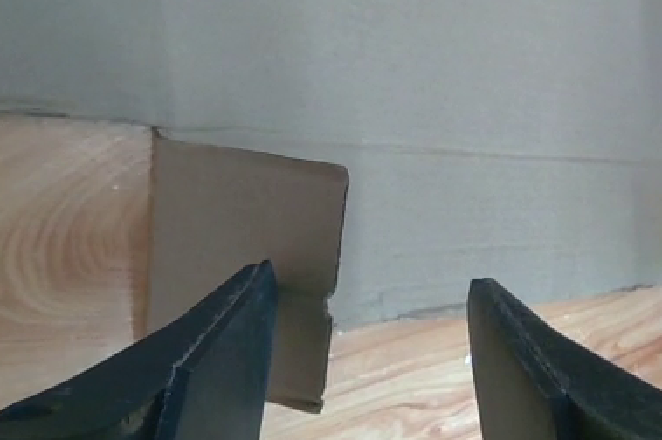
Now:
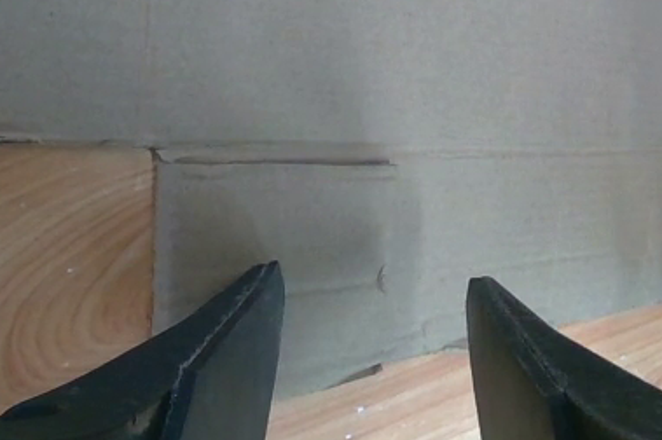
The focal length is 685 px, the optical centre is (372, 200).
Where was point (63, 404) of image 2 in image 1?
on the gripper
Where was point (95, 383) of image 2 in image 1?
on the gripper
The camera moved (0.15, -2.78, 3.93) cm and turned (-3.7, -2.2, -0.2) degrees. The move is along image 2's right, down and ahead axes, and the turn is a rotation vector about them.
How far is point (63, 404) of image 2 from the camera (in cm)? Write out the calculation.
Same point in image 1: it moves with the camera, so can't triangulate
Estimated depth ≈ 7.6 cm
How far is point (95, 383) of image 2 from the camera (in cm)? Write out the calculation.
Same point in image 1: it moves with the camera, so can't triangulate
Estimated depth ≈ 8.4 cm
